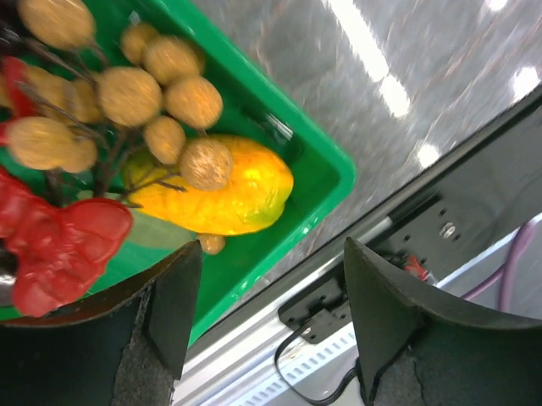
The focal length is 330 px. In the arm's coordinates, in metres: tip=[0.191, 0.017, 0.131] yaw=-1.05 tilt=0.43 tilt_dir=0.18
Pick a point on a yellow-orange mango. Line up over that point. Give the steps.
Yellow-orange mango: pixel (212, 190)
Spot straight below the gripper: (258, 193)
Gap right in the image ≈ -0.027 m
Gap up in the image ≈ 0.005 m
Image right, in the arm's axes = (cos(yaw), sin(yaw)) = (cos(-1.05), sin(-1.05)) = (0.498, -0.867)
Image up, in the arm's axes = (-sin(yaw), cos(yaw)) = (0.867, 0.498)
Move = gap right × image right + gap up × image up = -0.027 × (0.498, -0.867) + 0.005 × (0.867, 0.498) = (-0.009, 0.026) m
New position = tip + move = (0.191, 0.017) + (-0.009, 0.026) = (0.182, 0.043) m
Length of the move = √((-0.009)² + 0.026²) = 0.028 m
Already lined up (within 0.02 m)? 0.028 ≥ 0.02, so no
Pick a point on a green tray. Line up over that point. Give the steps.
Green tray: pixel (326, 165)
Spot straight below the gripper: (258, 193)
Gap right in the image ≈ 0.044 m
Gap up in the image ≈ 0.012 m
Image right, in the arm's axes = (cos(yaw), sin(yaw)) = (cos(-1.05), sin(-1.05)) = (0.498, -0.867)
Image up, in the arm's axes = (-sin(yaw), cos(yaw)) = (0.867, 0.498)
Move = gap right × image right + gap up × image up = 0.044 × (0.498, -0.867) + 0.012 × (0.867, 0.498) = (0.032, -0.032) m
New position = tip + move = (0.191, 0.017) + (0.032, -0.032) = (0.223, -0.015) m
Length of the move = √(0.032² + (-0.032)²) = 0.045 m
Already lined up (within 0.02 m)? 0.045 ≥ 0.02, so no
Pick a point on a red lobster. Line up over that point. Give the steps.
Red lobster: pixel (51, 245)
Spot straight below the gripper: (258, 193)
Gap right in the image ≈ -0.111 m
Gap up in the image ≈ -0.012 m
Image right, in the arm's axes = (cos(yaw), sin(yaw)) = (cos(-1.05), sin(-1.05)) = (0.498, -0.867)
Image up, in the arm's axes = (-sin(yaw), cos(yaw)) = (0.867, 0.498)
Move = gap right × image right + gap up × image up = -0.111 × (0.498, -0.867) + (-0.012) × (0.867, 0.498) = (-0.066, 0.090) m
New position = tip + move = (0.191, 0.017) + (-0.066, 0.090) = (0.125, 0.107) m
Length of the move = √((-0.066)² + 0.090²) = 0.112 m
Already lined up (within 0.02 m)? 0.112 ≥ 0.02, so no
